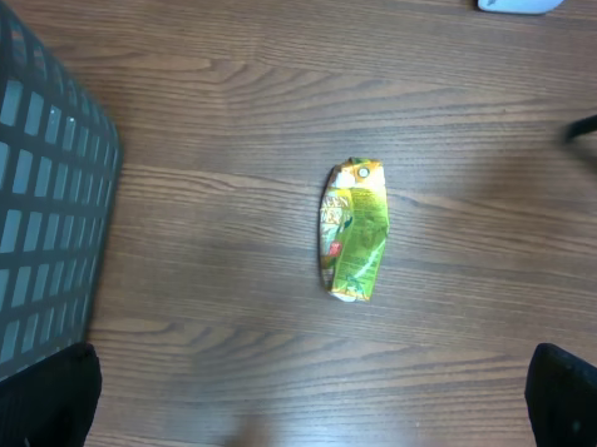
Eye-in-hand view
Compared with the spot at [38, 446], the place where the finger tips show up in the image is higher.
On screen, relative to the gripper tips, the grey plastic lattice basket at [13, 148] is higher.
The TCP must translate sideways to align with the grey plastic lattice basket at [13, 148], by 7 in to the left.
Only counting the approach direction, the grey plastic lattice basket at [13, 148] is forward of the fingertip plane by 6 in.
